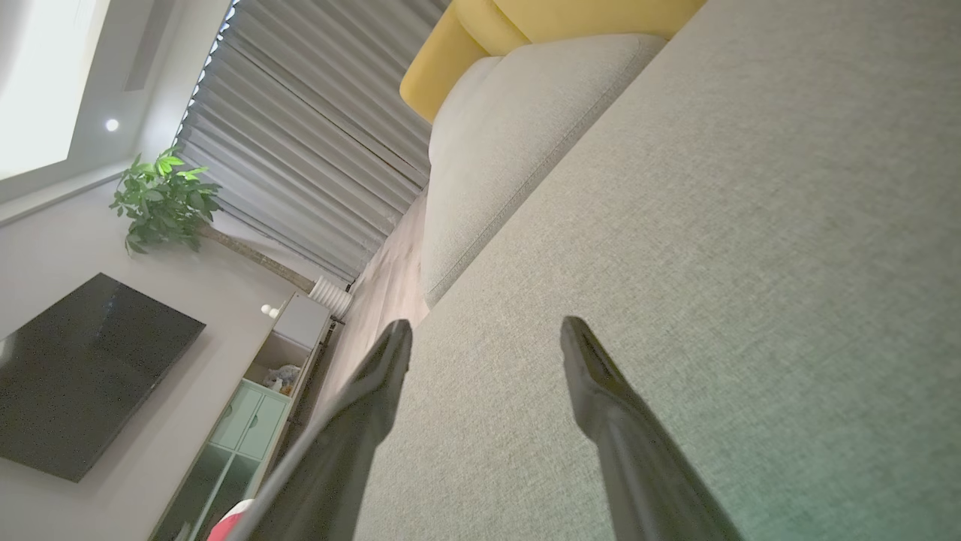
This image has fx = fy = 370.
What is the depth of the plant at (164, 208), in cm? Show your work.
Actual span ≈ 70.4 cm
Edge pixels: (163, 152), (166, 244)
Span in the image = sqrt((166 - 163)^2 + (244 - 152)^2) = 92 px
Distance from the camera = focal length * actual span / span in the image = 370 * 70.4 / 92 = 283.1 cm
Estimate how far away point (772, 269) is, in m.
0.146
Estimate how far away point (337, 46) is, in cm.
300.1
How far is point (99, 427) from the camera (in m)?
1.783
